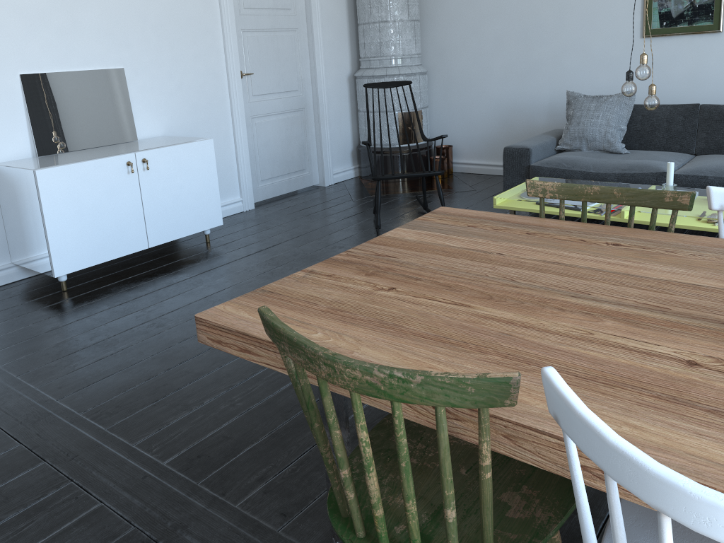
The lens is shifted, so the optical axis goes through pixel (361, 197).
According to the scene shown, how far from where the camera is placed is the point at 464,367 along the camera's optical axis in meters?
1.03

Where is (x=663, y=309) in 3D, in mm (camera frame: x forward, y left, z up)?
(1209, -586, -218)

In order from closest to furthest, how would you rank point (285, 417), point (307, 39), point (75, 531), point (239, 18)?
point (75, 531) < point (285, 417) < point (239, 18) < point (307, 39)

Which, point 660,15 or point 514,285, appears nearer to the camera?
point 514,285

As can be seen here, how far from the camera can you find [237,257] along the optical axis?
4.02 m

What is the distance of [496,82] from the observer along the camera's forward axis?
587 centimetres

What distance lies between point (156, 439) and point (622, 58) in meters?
4.59

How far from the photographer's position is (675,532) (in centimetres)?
101

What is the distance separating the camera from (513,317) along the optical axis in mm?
1213

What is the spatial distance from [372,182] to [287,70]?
4.44 ft

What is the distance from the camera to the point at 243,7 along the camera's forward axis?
16.9 ft

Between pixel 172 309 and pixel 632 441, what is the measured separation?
2783 millimetres

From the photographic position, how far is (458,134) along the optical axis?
623 cm

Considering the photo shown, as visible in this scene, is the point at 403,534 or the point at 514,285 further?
the point at 514,285

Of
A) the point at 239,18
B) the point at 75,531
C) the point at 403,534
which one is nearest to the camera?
the point at 403,534

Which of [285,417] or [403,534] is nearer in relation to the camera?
[403,534]

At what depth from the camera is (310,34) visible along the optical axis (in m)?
5.74

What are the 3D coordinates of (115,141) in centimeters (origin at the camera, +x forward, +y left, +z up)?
(424, 168, 38)

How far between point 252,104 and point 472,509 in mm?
4571

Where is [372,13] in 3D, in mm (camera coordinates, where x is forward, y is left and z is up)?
(5805, -96, 1718)

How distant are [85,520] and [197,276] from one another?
2.03 metres

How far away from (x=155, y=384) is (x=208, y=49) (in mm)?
3044

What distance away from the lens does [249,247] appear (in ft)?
13.8
